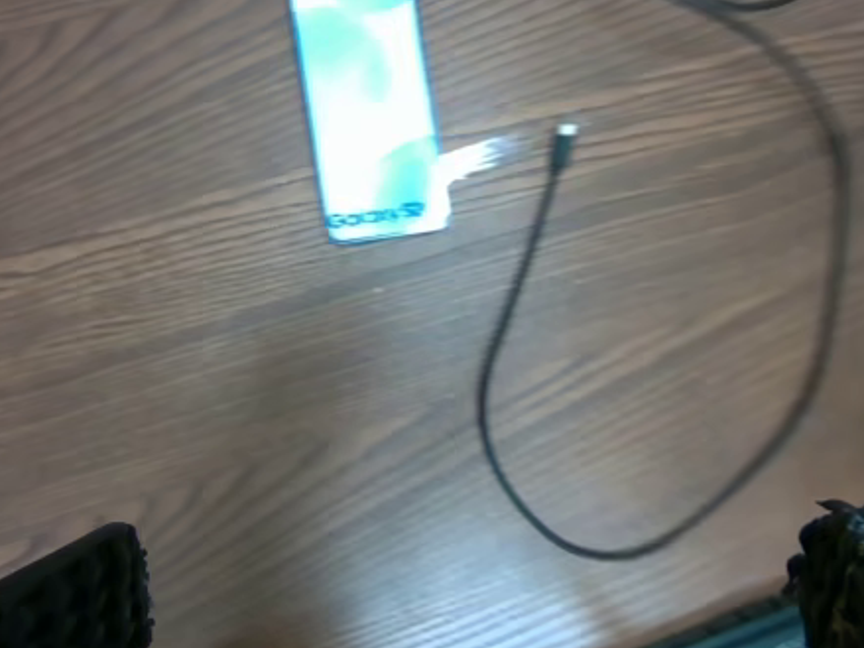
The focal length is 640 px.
What lateral offset do the fingertips have to make up to be aligned with the phone at [357, 14]?
A: right 0.060 meters
B: left 0.060 meters
B
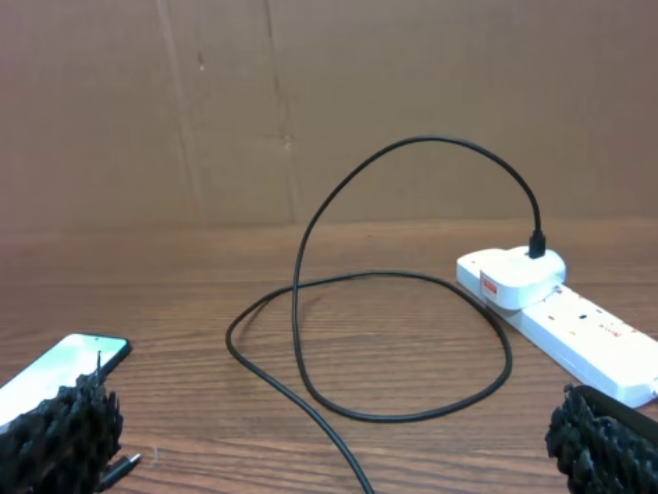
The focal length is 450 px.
What lateral offset do the fingertips have to make up to be aligned with the phone at [67, 361]?
A: right 0.252 meters
B: left 0.252 meters
B
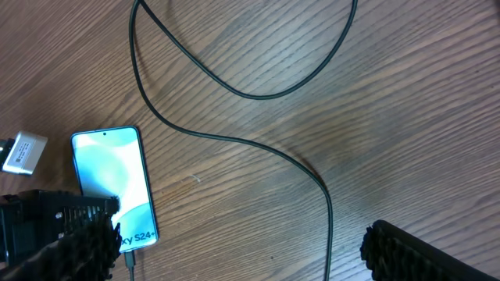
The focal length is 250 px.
What lateral offset do the fingertips have to make up to be aligned with the charger at [21, 151]?
A: left 0.227 meters
B: right 0.227 meters
A
